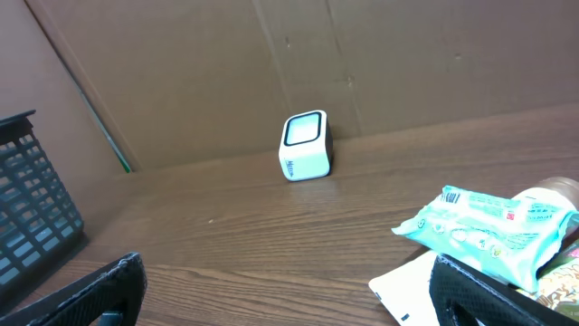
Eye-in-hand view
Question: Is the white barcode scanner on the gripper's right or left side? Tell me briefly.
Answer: Pretty sure it's right.

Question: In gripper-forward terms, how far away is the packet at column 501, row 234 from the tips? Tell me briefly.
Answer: 0.115 meters ahead.

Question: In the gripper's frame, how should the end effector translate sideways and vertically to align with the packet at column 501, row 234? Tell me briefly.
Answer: Shift 0.169 meters to the right and 0.076 meters down.

